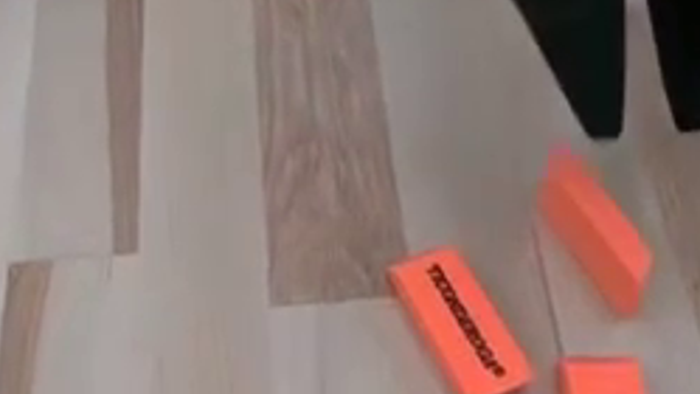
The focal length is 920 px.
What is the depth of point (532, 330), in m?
0.29
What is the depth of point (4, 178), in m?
0.32
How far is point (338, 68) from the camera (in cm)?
34.6
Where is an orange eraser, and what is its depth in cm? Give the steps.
Pixel: (456, 319)
Edges: (427, 345), (489, 306)
Size in the image = √((489 − 427)² + (345 − 306)²) = 73 px
Real size ≈ 2.3 cm
Distance = focal length × real size / size in the image = 920 × 2.3 / 73 = 29.0 cm
